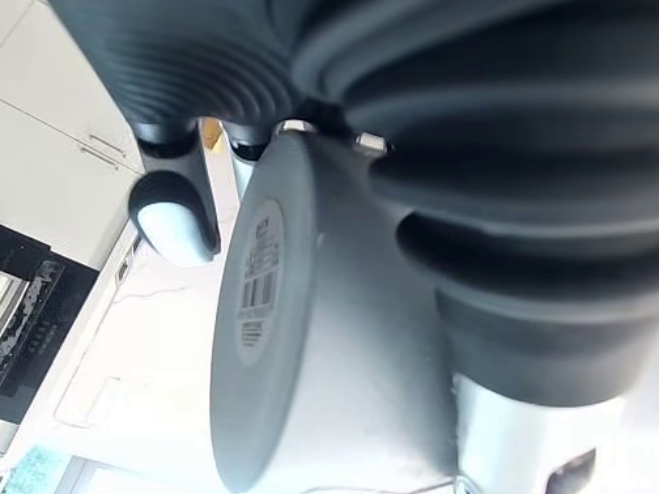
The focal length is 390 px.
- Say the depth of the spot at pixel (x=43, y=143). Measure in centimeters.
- Maybe 134.6 centimeters.
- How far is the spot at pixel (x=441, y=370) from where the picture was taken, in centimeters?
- I'd estimate 7.8 centimeters.
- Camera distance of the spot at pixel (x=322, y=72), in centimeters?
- Close to 6.5 centimeters.
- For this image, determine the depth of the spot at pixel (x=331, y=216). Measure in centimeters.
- Its depth is about 8.1 centimeters.
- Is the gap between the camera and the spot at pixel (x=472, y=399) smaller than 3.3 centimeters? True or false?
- false
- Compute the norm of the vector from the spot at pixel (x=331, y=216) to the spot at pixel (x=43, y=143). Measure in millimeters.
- Best guess: 1618 millimeters.
